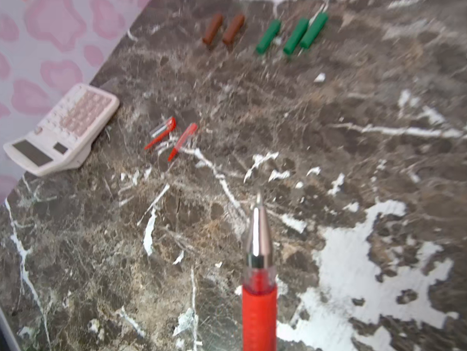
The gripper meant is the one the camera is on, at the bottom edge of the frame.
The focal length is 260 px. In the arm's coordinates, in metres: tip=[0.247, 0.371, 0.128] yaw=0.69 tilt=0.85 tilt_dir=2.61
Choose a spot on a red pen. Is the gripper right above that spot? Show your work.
Red pen: pixel (190, 130)
Going straight down, the gripper lands at: (308, 317)
Gap right in the picture ≈ -0.127 m
Gap up in the picture ≈ 0.187 m
Picture right, in the arm's axes = (cos(yaw), sin(yaw)) = (cos(0.69), sin(0.69)) = (0.771, 0.637)
Picture up, in the arm's axes = (-sin(yaw), cos(yaw)) = (-0.637, 0.771)
Move = gap right × picture right + gap up × picture up = -0.127 × (0.771, 0.637) + 0.187 × (-0.637, 0.771) = (-0.217, 0.063) m
New position = tip + move = (0.247, 0.371) + (-0.217, 0.063) = (0.030, 0.434) m
Length of the move = √((-0.217)² + 0.063²) = 0.226 m
Lined up (within 0.02 m)? 0.226 ≥ 0.02, so no
